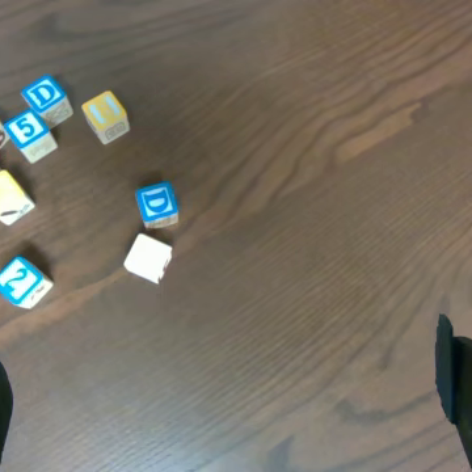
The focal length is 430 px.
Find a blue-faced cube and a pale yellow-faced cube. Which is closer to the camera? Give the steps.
Blue-faced cube: pixel (22, 283), depth ≈ 34.5 cm
Pale yellow-faced cube: pixel (106, 117), depth ≈ 39.0 cm
Depths: 34.5 < 39.0
Answer: blue-faced cube
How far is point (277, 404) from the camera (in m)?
0.363
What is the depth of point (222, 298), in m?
0.384
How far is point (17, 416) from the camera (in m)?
0.347
